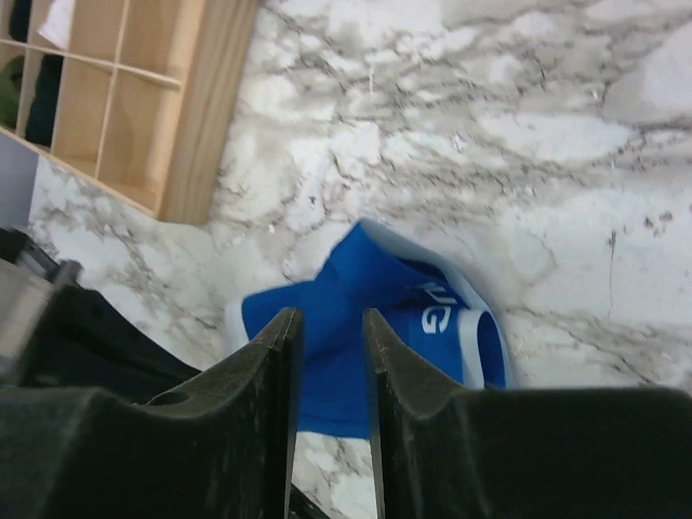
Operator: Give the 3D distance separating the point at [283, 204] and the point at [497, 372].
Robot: 19.8 cm
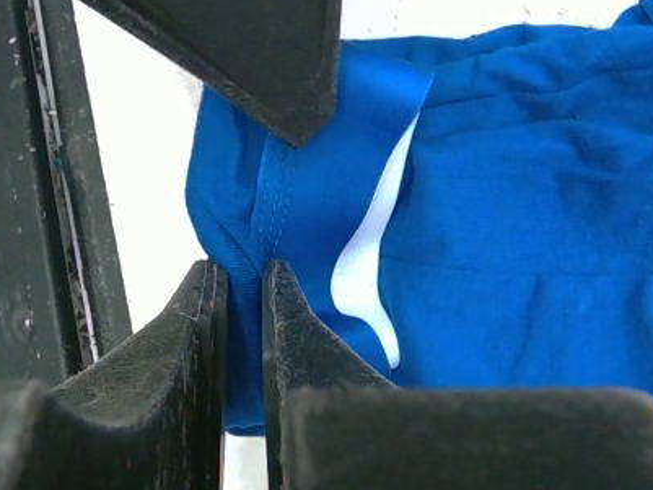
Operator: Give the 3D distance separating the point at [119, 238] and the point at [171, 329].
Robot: 10.0 cm
